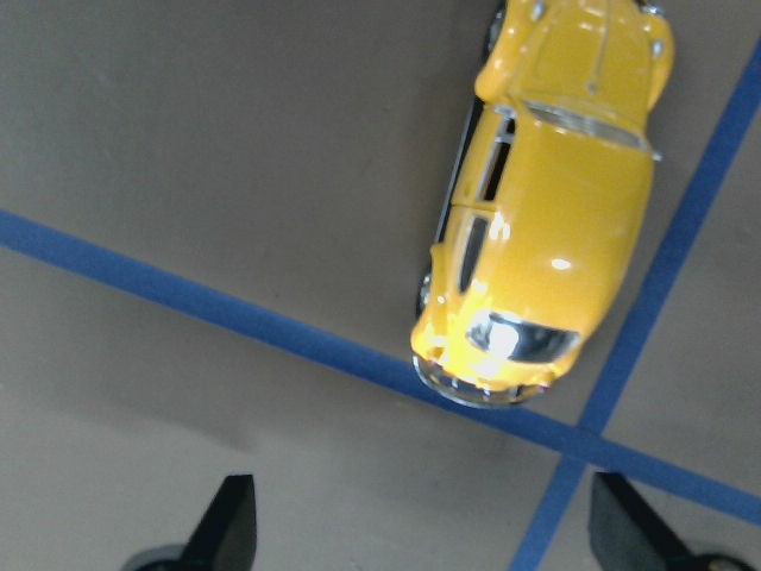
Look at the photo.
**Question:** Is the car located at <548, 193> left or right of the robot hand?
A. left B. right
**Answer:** B

